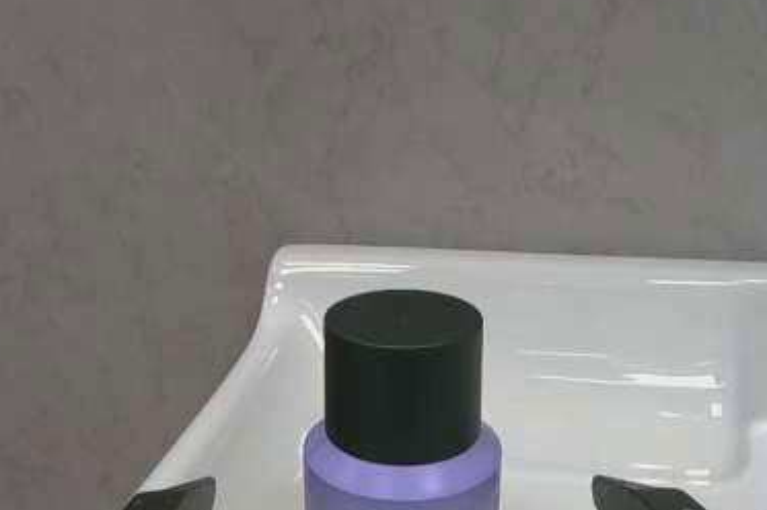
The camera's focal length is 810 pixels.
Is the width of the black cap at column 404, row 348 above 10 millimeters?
Yes.
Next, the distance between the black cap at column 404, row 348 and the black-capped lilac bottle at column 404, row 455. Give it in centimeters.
2
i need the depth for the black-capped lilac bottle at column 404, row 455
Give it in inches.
7
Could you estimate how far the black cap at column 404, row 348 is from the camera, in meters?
0.16
